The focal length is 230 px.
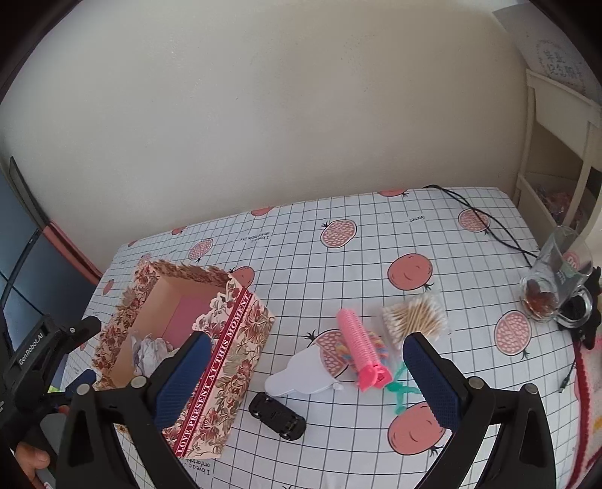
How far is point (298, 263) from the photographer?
15.32 inches

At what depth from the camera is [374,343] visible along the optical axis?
244 millimetres

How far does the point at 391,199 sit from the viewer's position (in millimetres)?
422

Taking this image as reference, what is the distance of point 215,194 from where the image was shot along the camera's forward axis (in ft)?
1.90

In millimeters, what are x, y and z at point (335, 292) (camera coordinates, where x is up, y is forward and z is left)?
(-44, 335, -43)

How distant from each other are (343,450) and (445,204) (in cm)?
43.8

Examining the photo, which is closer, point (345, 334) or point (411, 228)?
point (345, 334)

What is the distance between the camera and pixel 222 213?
2.066 feet

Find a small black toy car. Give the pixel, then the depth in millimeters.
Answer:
[277, 416], 220 millimeters

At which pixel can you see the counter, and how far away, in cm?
(376,233), 38.1 cm

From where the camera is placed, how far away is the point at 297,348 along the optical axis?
0.30m

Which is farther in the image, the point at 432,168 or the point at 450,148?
the point at 432,168

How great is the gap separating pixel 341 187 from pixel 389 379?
1.426 ft

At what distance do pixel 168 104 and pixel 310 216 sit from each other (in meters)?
0.44

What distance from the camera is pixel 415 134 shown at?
0.38 m

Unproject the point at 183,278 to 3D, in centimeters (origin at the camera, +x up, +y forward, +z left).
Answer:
(-2.6, 33.6, 20.0)

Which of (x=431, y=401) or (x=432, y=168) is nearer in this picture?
(x=431, y=401)

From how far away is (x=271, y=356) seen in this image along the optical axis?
0.30 meters

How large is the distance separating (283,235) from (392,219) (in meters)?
0.21

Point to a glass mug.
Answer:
(557, 278)

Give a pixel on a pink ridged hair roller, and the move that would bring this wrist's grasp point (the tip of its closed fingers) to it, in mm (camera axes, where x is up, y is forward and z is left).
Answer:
(358,350), offset (-59, 102, -55)
